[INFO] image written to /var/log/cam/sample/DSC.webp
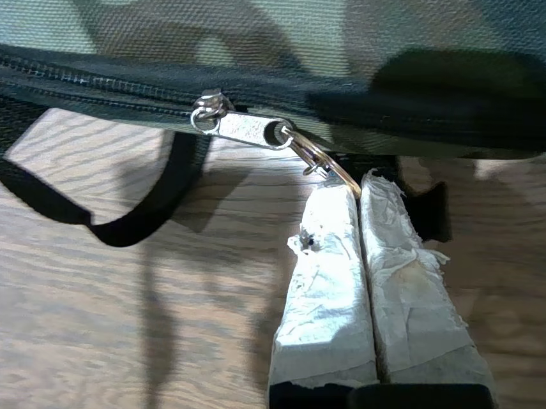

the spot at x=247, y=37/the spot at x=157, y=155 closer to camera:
The spot at x=247, y=37
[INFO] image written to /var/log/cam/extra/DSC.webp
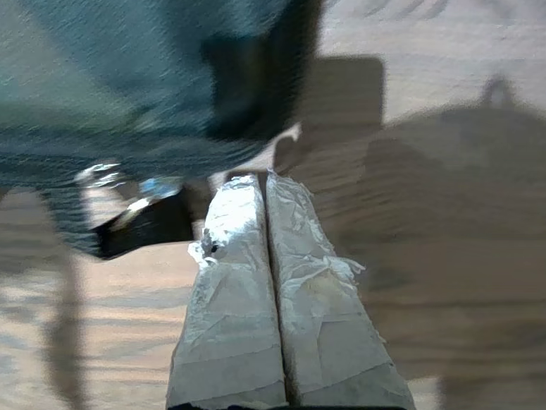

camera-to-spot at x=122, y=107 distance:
118 millimetres
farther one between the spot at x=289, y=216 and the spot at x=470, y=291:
The spot at x=470, y=291
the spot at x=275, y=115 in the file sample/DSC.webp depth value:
114 millimetres
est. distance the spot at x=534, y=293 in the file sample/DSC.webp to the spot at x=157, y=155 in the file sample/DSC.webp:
279 millimetres
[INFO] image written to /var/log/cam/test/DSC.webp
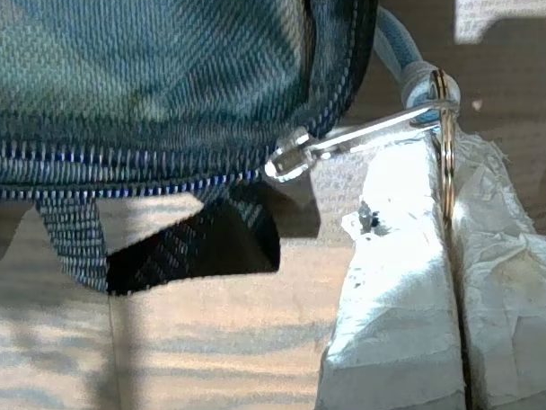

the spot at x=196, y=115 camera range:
113 millimetres
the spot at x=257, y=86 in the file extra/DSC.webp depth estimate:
113 millimetres
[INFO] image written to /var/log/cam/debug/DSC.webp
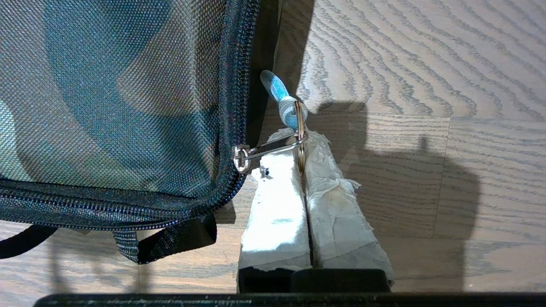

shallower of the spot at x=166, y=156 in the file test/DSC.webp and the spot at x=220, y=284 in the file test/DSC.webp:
The spot at x=166, y=156 in the file test/DSC.webp
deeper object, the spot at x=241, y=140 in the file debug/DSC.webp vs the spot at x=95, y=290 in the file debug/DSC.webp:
The spot at x=95, y=290 in the file debug/DSC.webp
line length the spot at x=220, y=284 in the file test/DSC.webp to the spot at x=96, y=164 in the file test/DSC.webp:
194 millimetres
